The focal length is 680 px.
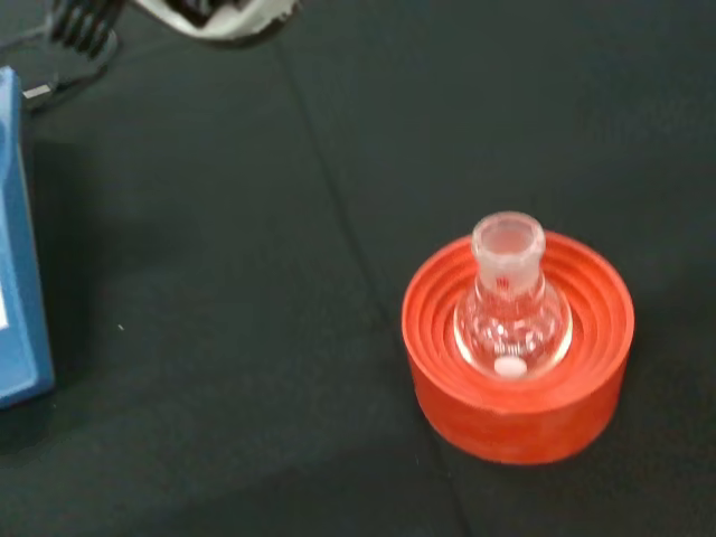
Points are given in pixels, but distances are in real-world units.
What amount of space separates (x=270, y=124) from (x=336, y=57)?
8.7 centimetres

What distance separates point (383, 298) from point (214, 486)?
0.417 feet

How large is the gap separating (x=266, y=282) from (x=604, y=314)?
0.186m

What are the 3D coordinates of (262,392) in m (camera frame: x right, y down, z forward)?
(-0.049, 0.061, 0.341)

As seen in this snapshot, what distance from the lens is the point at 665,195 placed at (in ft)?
1.257

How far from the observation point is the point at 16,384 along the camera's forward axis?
1.107 ft

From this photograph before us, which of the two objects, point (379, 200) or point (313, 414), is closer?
point (313, 414)

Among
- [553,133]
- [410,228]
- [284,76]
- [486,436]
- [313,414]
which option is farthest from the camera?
[284,76]

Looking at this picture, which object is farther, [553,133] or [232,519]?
[553,133]

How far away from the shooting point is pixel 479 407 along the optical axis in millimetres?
263

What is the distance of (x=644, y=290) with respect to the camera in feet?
1.127

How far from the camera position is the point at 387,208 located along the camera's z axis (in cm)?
41.3

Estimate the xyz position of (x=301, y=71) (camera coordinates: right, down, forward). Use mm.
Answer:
(-46, -152, 524)

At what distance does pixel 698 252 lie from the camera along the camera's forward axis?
35.4cm

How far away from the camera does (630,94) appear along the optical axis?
0.444m

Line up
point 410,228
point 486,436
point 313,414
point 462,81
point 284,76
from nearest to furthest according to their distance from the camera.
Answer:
point 486,436, point 313,414, point 410,228, point 462,81, point 284,76

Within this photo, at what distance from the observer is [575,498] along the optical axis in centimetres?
28.2

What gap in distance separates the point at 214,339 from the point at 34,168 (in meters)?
0.229

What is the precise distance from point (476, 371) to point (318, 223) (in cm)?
16.2

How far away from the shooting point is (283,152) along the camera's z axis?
463mm

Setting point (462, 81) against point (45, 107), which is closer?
point (462, 81)

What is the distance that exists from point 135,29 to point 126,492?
1.434ft

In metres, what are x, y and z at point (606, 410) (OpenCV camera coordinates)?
(0.102, 0.059, 0.287)
